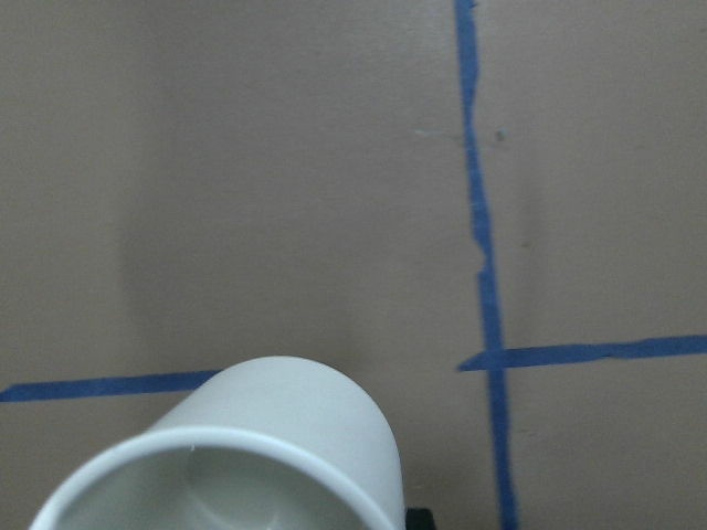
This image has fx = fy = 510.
Along the camera's viewing axis, the point at 191,340 is 26.6 centimeters out.
The point at 178,205 lies at roughly 26.2 centimeters from the camera.
Out of the point at 136,255 and the point at 188,423, the one further from the camera is the point at 136,255.
The image puts the point at 611,59 at a depth of 24.9 centimeters.
The point at 590,454 appears at a camera distance of 26.0 centimeters.
The point at 590,454 and the point at 48,282 sit about 29.4 centimeters from each other.
Straight-line distance, the point at 136,255 to the point at 611,59: 25.8 centimeters.
